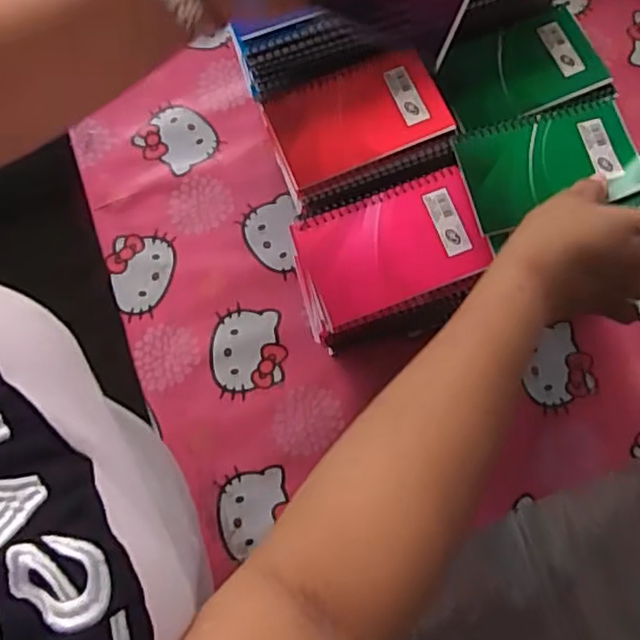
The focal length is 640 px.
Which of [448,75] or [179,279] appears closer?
[448,75]

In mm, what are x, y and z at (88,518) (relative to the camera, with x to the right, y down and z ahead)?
(-86, 73, 269)

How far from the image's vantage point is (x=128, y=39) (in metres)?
0.338

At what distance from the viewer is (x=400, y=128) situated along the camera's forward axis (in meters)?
0.480

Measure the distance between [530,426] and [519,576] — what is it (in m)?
0.132

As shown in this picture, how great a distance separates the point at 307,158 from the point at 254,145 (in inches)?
8.92

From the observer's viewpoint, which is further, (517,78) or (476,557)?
(476,557)

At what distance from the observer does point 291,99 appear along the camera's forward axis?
1.630ft

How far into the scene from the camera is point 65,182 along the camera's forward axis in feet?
4.463

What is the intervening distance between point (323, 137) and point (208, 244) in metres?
0.237

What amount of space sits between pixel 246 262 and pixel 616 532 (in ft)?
1.439

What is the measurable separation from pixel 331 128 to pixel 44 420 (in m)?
0.305

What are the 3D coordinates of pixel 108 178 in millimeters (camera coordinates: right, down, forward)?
(-223, -158, 705)

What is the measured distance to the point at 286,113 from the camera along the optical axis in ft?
1.625

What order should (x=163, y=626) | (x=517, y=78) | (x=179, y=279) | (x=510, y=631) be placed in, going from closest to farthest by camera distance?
(x=163, y=626) < (x=517, y=78) < (x=510, y=631) < (x=179, y=279)

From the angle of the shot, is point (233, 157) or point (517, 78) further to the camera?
point (233, 157)

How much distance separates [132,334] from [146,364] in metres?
0.033

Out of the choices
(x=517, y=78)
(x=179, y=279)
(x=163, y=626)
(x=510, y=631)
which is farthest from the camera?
(x=179, y=279)

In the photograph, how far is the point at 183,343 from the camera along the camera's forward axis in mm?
665

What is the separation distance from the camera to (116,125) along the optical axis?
71.2 cm

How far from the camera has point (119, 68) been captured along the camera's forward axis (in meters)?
0.348

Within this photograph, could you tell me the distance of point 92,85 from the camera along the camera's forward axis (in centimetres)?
35.7

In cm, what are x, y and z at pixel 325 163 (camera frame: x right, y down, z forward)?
(0.6, -12.3, 48.1)
